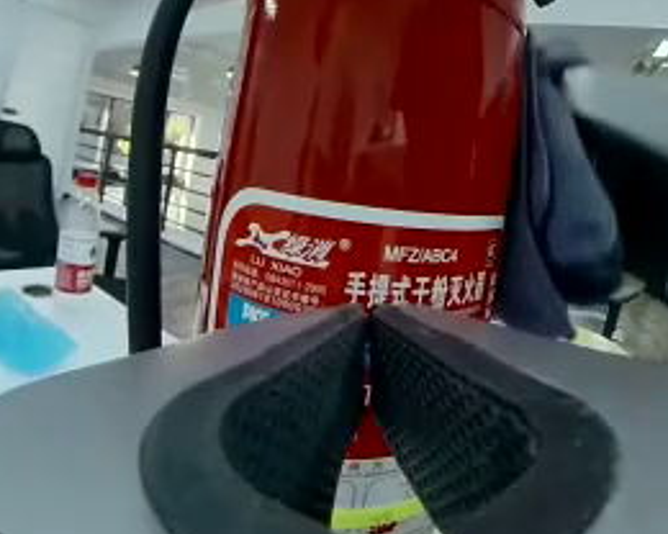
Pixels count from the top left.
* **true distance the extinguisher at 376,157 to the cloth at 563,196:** 7 centimetres
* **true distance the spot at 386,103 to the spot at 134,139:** 10 centimetres
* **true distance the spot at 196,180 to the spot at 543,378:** 458 centimetres
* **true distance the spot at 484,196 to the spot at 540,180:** 3 centimetres
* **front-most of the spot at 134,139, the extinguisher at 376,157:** the extinguisher at 376,157
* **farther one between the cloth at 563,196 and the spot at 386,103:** the cloth at 563,196
